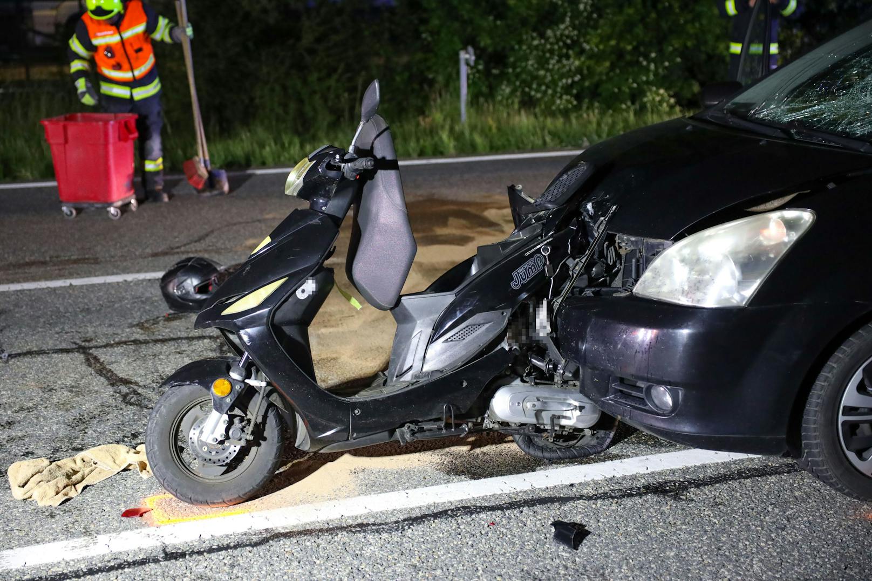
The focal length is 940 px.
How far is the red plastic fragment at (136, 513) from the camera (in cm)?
352.7
